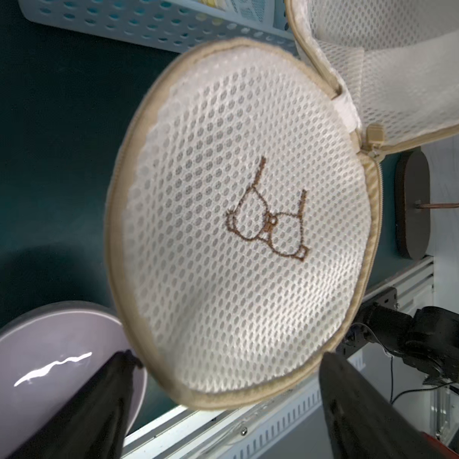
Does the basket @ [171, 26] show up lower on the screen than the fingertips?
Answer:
No.
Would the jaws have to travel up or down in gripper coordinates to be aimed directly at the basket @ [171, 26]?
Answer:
Up.
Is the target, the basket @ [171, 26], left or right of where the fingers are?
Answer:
Left.
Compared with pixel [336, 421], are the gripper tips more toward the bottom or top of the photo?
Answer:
Top.
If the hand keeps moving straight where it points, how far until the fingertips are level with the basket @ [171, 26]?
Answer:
About 0.198 m.
